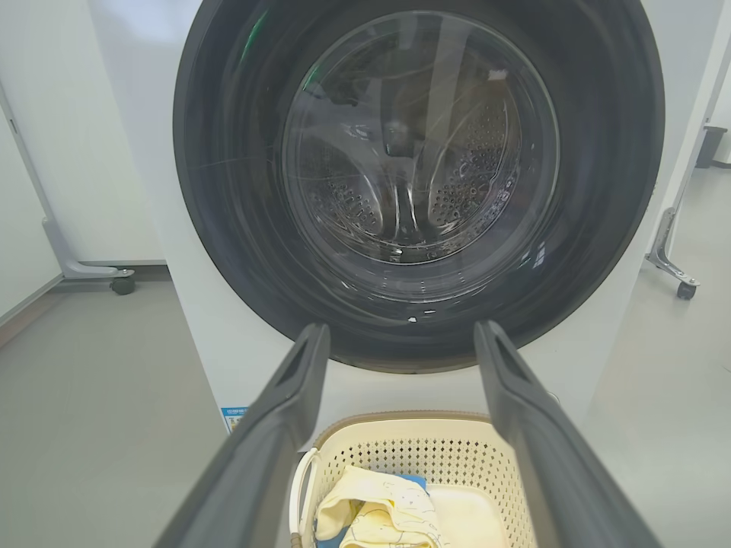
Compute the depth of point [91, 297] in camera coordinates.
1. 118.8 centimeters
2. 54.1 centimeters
1
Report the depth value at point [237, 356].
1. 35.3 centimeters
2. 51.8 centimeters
2
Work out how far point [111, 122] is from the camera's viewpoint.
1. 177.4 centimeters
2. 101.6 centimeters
2
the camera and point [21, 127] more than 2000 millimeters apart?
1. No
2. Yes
1
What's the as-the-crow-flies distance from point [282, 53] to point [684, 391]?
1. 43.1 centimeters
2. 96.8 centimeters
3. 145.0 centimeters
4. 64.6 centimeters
2
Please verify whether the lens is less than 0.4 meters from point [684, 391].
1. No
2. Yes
1
